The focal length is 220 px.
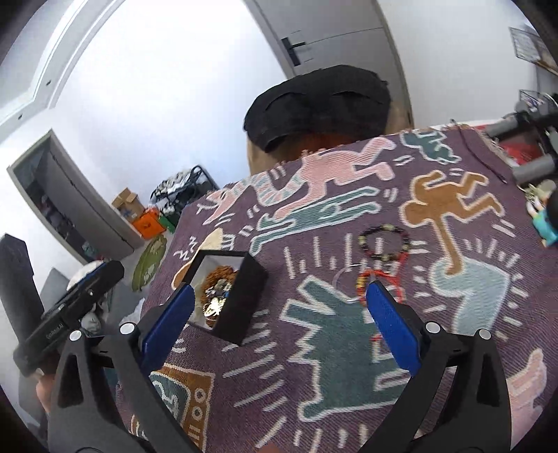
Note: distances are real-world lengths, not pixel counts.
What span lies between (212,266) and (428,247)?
328 mm

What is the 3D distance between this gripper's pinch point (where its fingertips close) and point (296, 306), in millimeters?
152

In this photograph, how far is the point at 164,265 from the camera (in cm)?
45.2

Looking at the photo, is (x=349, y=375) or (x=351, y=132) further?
(x=351, y=132)

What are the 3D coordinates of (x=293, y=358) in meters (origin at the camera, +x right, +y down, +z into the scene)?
(0.016, 0.156, 0.212)

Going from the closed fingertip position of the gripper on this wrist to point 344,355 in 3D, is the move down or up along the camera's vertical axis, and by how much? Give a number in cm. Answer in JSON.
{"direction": "down", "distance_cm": 10.6}

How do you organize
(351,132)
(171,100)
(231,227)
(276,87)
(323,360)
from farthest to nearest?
1. (171,100)
2. (276,87)
3. (351,132)
4. (231,227)
5. (323,360)

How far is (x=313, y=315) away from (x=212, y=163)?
191.9 centimetres

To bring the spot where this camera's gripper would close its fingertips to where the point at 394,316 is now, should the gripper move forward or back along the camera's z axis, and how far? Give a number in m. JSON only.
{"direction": "back", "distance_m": 0.049}

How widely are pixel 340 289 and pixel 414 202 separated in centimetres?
17.6

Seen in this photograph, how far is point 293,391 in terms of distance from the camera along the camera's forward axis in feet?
0.597

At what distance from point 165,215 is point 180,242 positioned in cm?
190.1

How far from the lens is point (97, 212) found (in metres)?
2.069

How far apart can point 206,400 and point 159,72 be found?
2039 millimetres

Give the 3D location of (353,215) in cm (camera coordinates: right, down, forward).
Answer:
(11.6, -1.2, 32.3)

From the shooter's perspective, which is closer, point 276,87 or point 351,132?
point 351,132

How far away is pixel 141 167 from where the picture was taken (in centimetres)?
191.8

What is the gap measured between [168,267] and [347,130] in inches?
23.81

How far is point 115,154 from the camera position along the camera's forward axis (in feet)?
5.821

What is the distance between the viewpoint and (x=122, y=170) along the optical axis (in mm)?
1934

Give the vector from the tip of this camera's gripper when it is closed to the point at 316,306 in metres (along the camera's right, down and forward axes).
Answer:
(0.045, 0.066, 0.121)

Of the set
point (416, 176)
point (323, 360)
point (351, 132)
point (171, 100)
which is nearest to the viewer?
point (323, 360)

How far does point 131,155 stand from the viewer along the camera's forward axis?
1.807 m

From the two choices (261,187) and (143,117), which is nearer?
(261,187)

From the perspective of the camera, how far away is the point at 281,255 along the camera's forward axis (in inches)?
13.14

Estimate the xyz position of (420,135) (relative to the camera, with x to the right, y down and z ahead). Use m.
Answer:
(0.301, -0.188, 0.360)

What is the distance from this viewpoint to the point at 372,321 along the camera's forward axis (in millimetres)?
204
